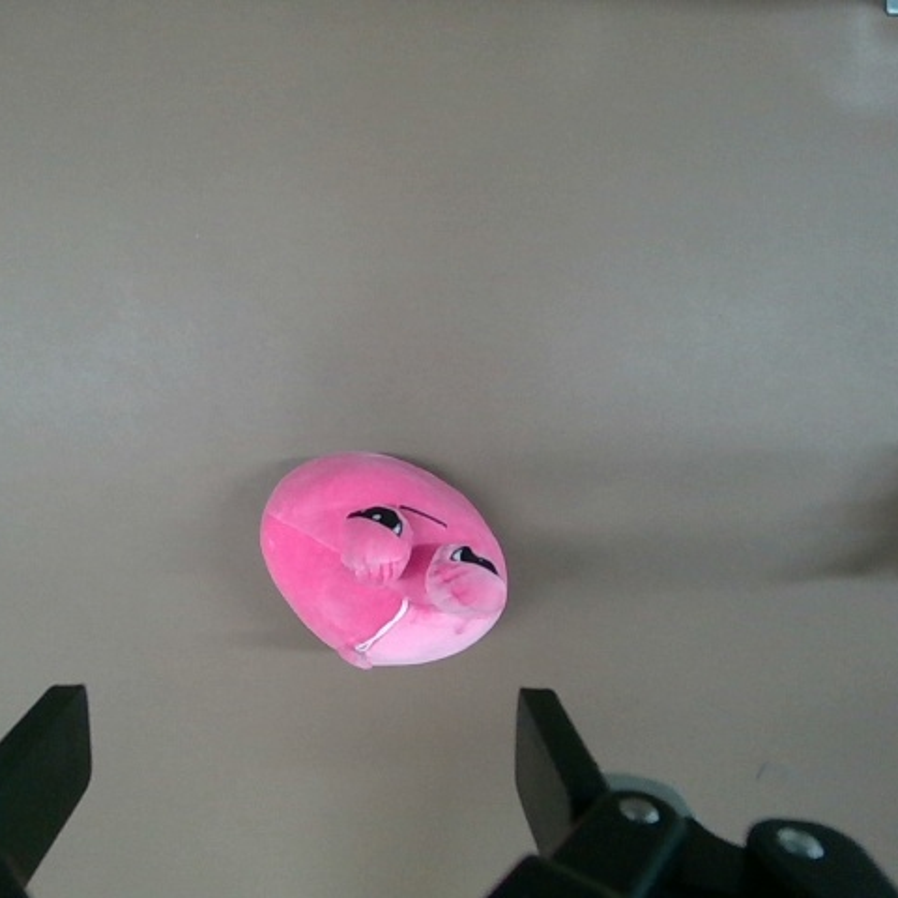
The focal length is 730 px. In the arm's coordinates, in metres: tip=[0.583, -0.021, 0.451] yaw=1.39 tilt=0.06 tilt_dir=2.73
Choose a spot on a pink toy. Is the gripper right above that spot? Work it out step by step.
Pink toy: pixel (386, 562)
Spot straight below the gripper: (327, 536)
Gap right in the picture ≈ 0.035 m
Gap up in the picture ≈ -0.008 m
Picture right, in the arm's axes = (cos(yaw), sin(yaw)) = (cos(1.39), sin(1.39)) = (0.180, 0.984)
Picture up, in the arm's axes = (-sin(yaw), cos(yaw)) = (-0.984, 0.180)
Move = gap right × picture right + gap up × picture up = 0.035 × (0.180, 0.984) + (-0.008) × (-0.984, 0.180) = (0.014, 0.033) m
New position = tip + move = (0.583, -0.021) + (0.014, 0.033) = (0.597, 0.012) m
Length of the move = √(0.014² + 0.033²) = 0.036 m
Lined up (within 0.02 m)? 0.036 ≥ 0.02, so no
